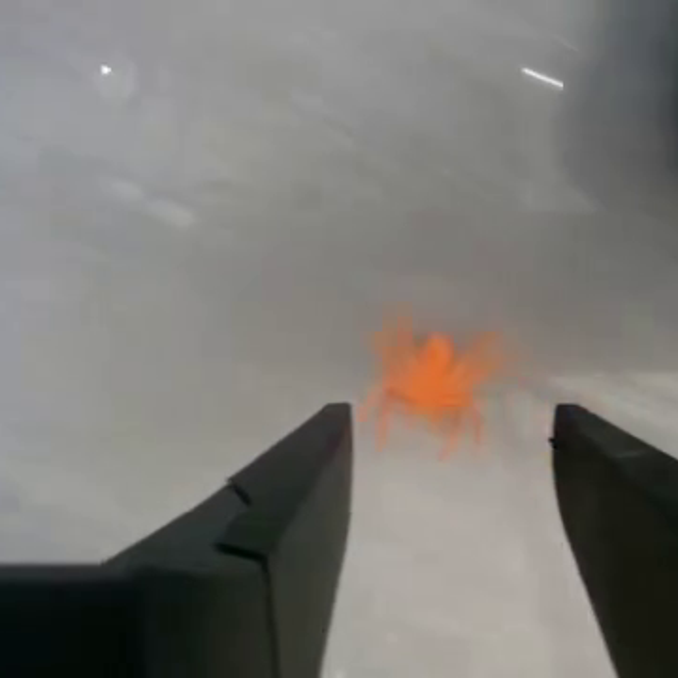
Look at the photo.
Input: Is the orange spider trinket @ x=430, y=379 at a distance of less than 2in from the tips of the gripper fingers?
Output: yes
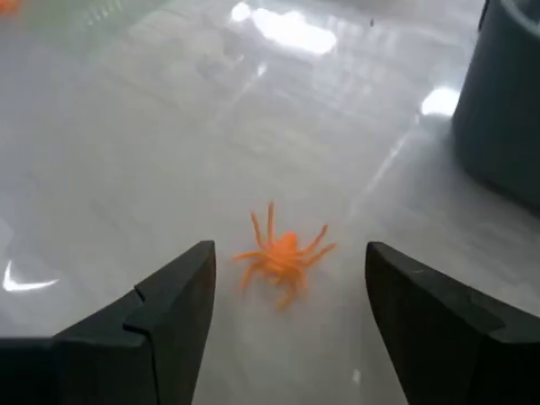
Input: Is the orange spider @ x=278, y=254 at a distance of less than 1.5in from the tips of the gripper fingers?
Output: yes
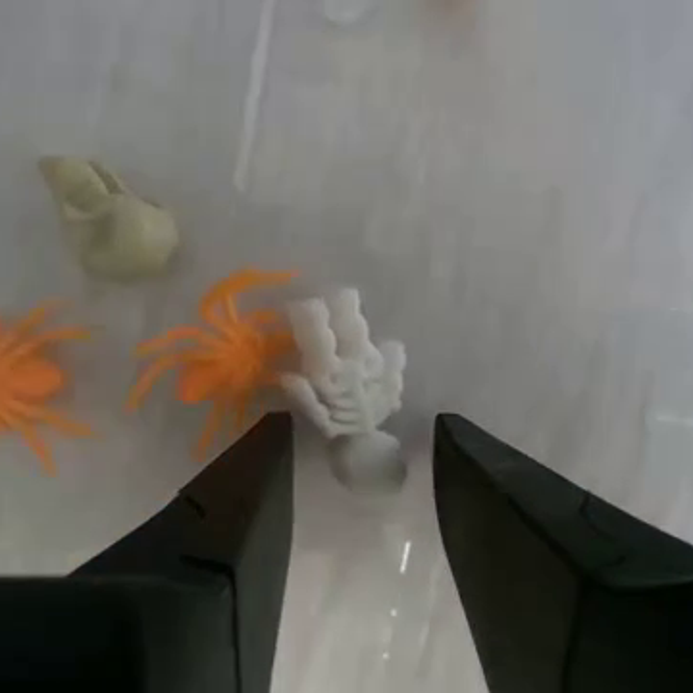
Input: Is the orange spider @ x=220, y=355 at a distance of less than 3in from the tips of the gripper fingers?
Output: yes
